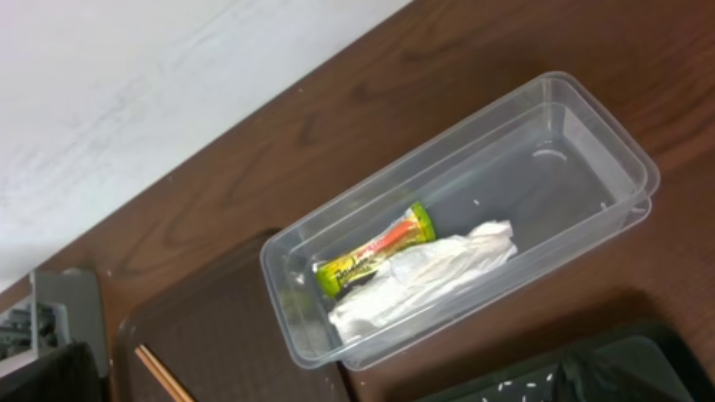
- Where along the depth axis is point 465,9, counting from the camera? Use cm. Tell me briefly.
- The distance between the lens and point 465,9 is 57.9 cm.
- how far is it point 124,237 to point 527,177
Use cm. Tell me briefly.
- The straight-line distance between point 124,237 and point 527,177 is 56.2 cm.
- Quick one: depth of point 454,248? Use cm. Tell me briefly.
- Point 454,248 is at a depth of 45.4 cm.
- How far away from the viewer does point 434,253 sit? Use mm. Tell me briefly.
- The distance between the lens and point 434,253 is 457 mm.
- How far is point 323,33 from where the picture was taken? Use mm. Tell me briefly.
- The distance from the camera to point 323,33 is 600 mm.
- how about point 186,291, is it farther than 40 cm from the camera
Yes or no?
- Yes.
